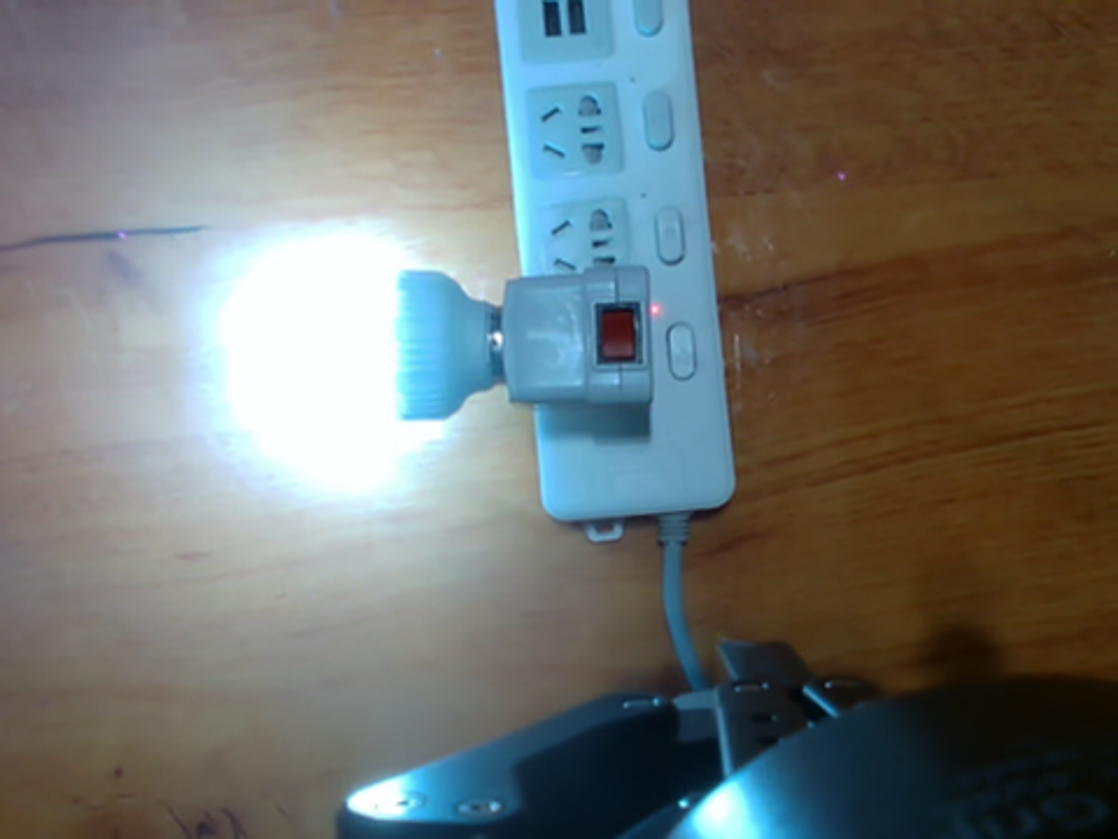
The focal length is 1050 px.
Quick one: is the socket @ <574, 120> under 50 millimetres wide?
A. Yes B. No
A
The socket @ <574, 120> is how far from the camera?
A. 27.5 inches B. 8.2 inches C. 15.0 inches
C
